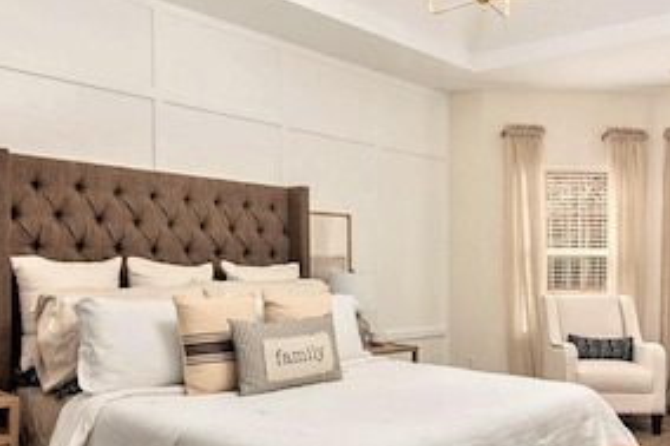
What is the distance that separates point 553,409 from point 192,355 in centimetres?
144

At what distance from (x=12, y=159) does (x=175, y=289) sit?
928 millimetres

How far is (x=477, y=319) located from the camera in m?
5.91

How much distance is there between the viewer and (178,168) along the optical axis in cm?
415

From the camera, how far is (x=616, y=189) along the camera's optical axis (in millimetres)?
5986

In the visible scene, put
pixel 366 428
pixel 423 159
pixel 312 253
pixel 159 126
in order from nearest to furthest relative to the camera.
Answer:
pixel 366 428, pixel 159 126, pixel 312 253, pixel 423 159

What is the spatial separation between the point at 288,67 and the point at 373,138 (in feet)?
3.06

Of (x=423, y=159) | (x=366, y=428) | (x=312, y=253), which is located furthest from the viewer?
(x=423, y=159)

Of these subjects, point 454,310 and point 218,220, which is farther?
point 454,310

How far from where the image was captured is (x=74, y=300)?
3182mm

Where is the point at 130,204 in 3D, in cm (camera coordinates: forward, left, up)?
(380, 105, 9)

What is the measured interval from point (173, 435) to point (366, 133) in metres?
3.37

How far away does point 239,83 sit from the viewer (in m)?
4.47

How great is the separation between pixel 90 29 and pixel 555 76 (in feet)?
11.3

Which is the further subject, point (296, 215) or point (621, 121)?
point (621, 121)

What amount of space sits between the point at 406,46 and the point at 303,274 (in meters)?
1.68

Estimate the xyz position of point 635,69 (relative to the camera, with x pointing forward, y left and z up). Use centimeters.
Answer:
(529, -220, 110)

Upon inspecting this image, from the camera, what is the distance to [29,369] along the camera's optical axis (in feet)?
10.6

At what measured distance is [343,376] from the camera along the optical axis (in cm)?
330

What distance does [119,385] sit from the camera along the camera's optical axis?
9.47 ft

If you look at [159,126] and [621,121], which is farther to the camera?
[621,121]

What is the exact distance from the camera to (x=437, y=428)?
2.32m

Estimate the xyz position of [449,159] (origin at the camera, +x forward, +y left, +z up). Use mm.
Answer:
(6151, -974, 525)
